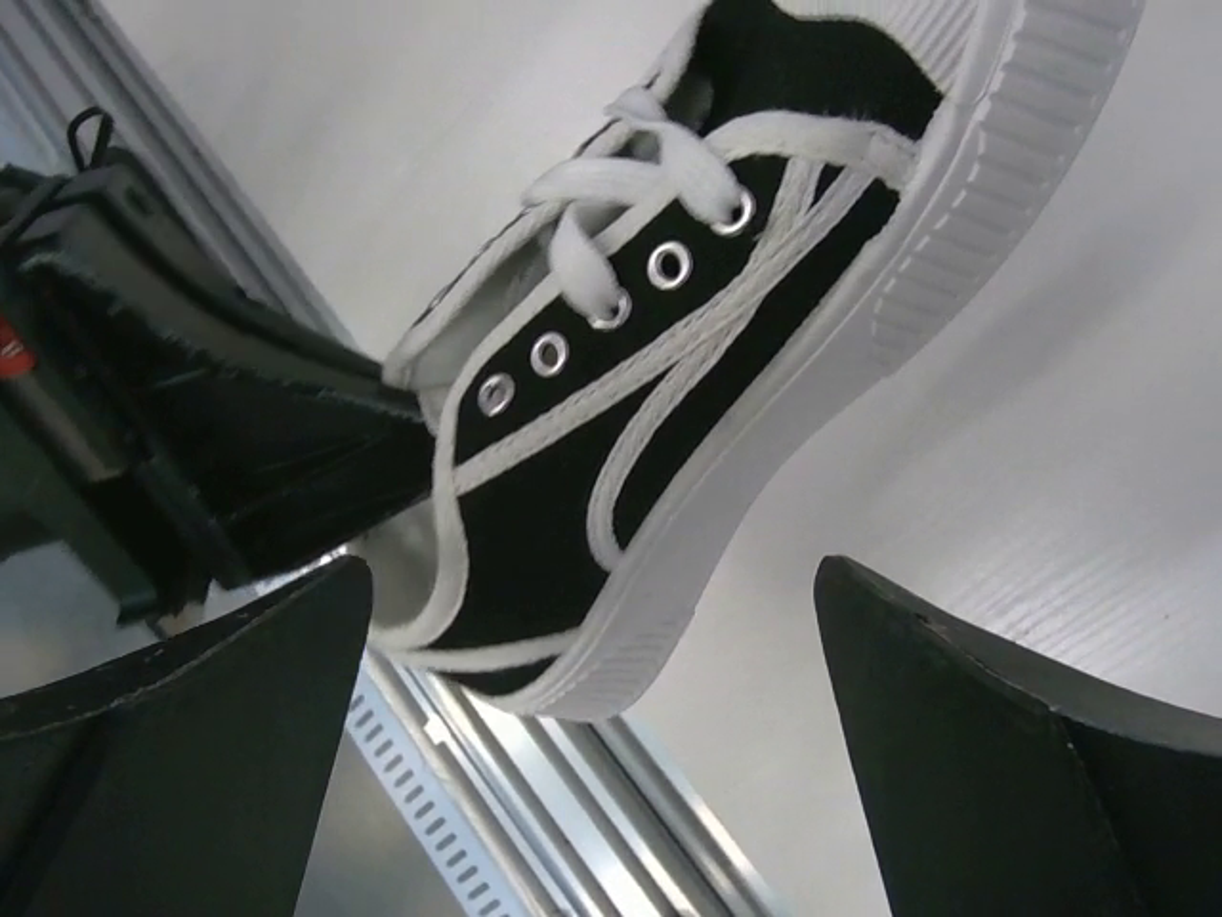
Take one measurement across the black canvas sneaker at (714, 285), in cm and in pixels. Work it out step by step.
Real span ≈ 7.7 cm
Opposite edges: (567, 162), (851, 400)
Span in pixels = √((851 - 567)² + (400 - 162)²) = 371 px
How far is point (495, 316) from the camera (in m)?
0.172
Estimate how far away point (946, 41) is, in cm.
11.8
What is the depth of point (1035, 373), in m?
0.308
